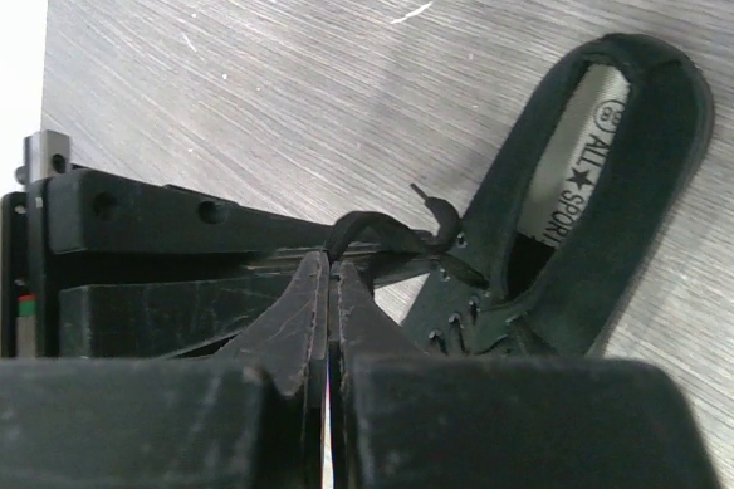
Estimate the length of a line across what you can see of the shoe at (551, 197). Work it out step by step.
True size ≈ 6.8 cm
Endpoints: (493, 164), (649, 253)
Apparent size = √((649 − 493)² + (253 − 164)²) = 180 px
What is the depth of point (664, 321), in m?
0.232
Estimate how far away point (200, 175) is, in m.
0.429
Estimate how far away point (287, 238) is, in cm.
17.4
